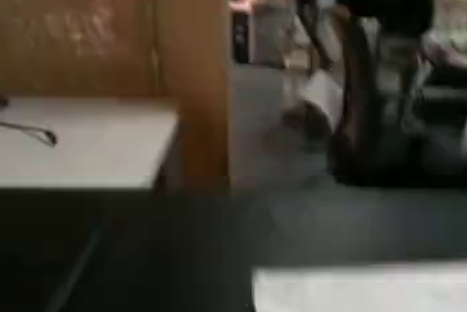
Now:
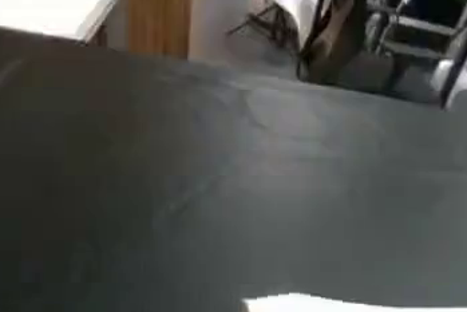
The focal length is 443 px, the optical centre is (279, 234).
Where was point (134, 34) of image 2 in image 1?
[186, 160]
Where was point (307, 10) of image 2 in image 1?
[334, 100]
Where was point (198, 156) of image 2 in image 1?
[237, 264]
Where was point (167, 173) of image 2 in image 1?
[216, 279]
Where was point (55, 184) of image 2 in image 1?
[146, 297]
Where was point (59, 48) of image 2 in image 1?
[137, 198]
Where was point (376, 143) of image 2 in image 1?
[370, 233]
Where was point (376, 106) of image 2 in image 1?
[373, 201]
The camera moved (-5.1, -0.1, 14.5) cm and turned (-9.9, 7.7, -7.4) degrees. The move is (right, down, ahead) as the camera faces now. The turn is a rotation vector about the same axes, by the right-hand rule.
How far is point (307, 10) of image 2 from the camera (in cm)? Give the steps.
In image 1: (334, 100)
Lens distortion: small
Without the rotation = (334, 100) rotated by (9.9, -7.7, 7.4) degrees = (299, 18)
Disparity in x = 299 - 307 = -8 px, too small to triangulate
Depth by eye ≈ 297.3 cm
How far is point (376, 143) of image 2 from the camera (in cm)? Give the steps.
In image 1: (370, 233)
Lens distortion: small
Without the rotation = (370, 233) rotated by (9.9, -7.7, 7.4) degrees = (314, 164)
Disparity in x = 314 - 376 = -62 px
Pixels from centre = 314 - 279 = 35 px
Depth = (focal length * move right - pixels from centre * move ahead) / disparity = (443 * (-5.1) - 35 * 14.5) / (-62) = (-2259.3 - 507.5) / (-62) = -2766.8 / (-62) = 44.6 cm
